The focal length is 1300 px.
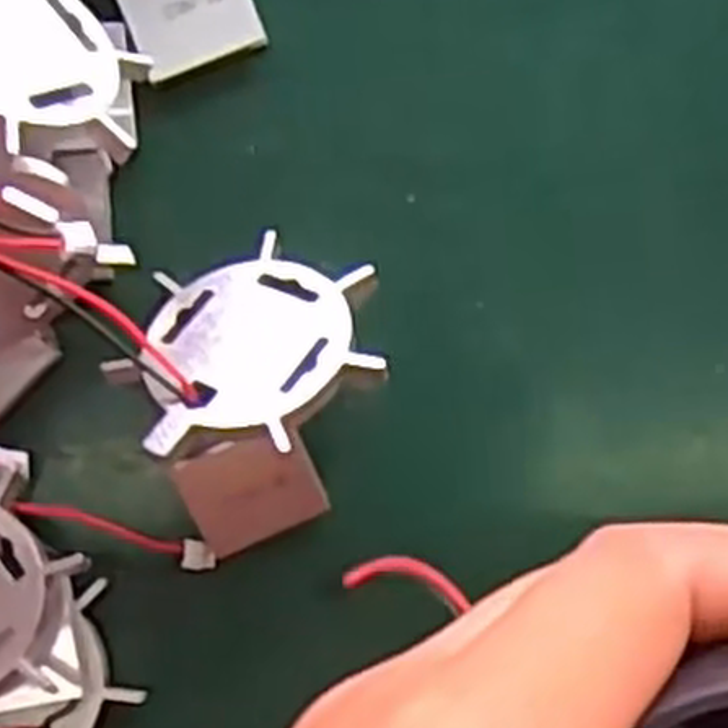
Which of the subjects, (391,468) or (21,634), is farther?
(391,468)

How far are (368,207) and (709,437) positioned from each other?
67mm

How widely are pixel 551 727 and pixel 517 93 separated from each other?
11.8 centimetres

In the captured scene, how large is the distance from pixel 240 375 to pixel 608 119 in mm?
76

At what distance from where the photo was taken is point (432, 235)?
0.214 meters

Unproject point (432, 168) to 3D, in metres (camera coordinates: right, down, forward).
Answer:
(0.011, -0.032, 0.216)

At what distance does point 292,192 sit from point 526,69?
0.143 feet

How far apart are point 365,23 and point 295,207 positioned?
0.033 metres

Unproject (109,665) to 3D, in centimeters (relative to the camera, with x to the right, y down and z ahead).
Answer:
(-4.1, 4.9, 20.5)

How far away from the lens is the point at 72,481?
0.682ft

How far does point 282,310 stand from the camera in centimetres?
19.9

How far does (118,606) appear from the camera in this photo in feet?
0.684

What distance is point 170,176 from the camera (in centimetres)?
21.3

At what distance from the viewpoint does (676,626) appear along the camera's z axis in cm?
15.0

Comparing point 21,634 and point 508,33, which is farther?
point 508,33

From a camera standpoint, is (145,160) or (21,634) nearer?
(21,634)

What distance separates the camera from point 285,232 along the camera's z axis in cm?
21.1

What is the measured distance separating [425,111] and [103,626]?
0.326 feet

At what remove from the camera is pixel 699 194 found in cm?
21.7

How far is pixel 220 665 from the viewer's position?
206mm

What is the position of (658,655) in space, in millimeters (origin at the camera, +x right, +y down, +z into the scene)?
(34, 33, 147)
